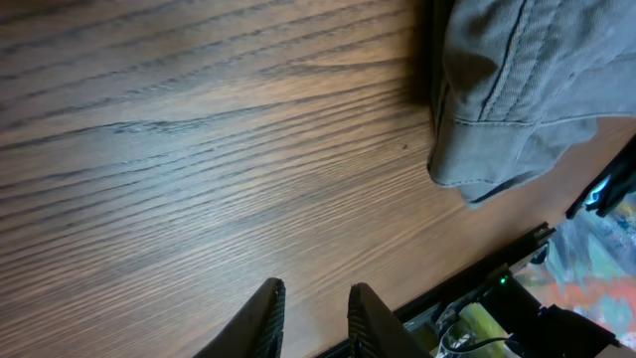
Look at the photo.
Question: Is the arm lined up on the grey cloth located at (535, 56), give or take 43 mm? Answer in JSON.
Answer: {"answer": false}

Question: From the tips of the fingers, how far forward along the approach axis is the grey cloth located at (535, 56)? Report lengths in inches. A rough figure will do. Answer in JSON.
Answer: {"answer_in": 2}

